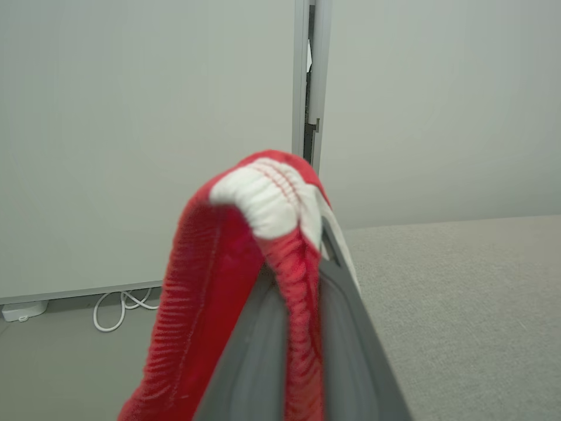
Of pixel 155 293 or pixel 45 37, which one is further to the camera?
pixel 155 293

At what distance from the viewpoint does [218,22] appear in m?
0.567

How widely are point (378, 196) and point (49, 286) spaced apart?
2.943 feet

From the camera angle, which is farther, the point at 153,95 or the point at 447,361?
the point at 153,95

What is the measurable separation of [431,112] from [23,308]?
3.899 ft

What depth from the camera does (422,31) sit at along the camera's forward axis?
0.615 metres

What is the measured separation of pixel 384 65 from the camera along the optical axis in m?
0.641

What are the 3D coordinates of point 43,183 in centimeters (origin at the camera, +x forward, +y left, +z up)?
(64.7, 51.2, 5.8)

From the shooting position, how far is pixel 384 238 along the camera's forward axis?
17.93 inches

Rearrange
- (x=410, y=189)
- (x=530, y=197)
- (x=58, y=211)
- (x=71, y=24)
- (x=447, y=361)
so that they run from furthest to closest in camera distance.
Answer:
(x=530, y=197) > (x=410, y=189) > (x=58, y=211) > (x=71, y=24) > (x=447, y=361)

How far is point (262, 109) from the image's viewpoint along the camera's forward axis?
0.653 m

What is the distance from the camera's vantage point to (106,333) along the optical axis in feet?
2.437

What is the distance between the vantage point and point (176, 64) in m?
0.588

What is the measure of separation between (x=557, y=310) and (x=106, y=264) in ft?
2.911

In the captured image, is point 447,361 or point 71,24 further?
point 71,24

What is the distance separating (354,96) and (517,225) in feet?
1.438

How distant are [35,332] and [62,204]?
349 millimetres

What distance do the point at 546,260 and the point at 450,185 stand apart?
0.497m

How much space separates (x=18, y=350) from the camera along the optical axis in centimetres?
69.7

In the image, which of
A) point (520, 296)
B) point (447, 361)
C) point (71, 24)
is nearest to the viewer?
point (447, 361)

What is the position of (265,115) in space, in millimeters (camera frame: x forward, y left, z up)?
(659, 34, 218)

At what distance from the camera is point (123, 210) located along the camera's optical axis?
27.65 inches

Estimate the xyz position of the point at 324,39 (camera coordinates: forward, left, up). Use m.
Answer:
(0.605, -0.095, 0.372)
